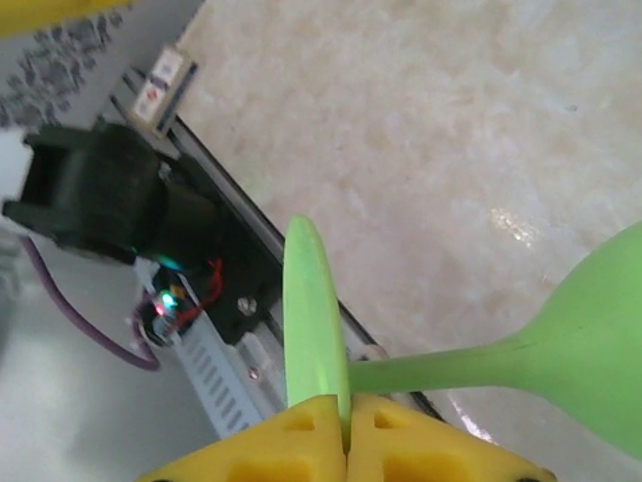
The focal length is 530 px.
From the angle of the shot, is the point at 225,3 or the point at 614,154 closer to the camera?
the point at 614,154

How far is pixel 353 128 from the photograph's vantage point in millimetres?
385

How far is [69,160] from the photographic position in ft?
1.09

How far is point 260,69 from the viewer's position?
478mm

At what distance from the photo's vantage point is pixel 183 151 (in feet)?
1.70

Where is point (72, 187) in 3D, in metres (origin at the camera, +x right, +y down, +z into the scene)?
(-0.152, -0.033, 0.327)

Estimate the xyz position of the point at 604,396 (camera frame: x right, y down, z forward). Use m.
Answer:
(0.063, 0.035, 0.117)

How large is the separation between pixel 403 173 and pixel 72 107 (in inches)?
18.69

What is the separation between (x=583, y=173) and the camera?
272 millimetres

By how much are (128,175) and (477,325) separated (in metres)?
0.23

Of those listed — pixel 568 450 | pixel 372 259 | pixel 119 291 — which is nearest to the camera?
pixel 568 450

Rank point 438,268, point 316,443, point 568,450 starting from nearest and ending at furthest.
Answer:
1. point 316,443
2. point 568,450
3. point 438,268

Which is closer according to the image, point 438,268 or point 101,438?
point 438,268

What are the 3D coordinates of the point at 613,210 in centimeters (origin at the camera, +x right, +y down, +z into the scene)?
(14.6, -1.5, 25.8)

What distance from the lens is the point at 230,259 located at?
0.42m

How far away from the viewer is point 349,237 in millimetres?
359

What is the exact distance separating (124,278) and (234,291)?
17.2cm

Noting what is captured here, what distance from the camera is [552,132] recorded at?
0.947 ft

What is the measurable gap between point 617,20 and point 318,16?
9.60 inches

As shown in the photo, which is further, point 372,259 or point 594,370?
point 372,259

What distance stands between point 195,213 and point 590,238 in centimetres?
27.1

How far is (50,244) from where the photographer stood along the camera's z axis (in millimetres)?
642

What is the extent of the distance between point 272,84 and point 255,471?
0.42 meters
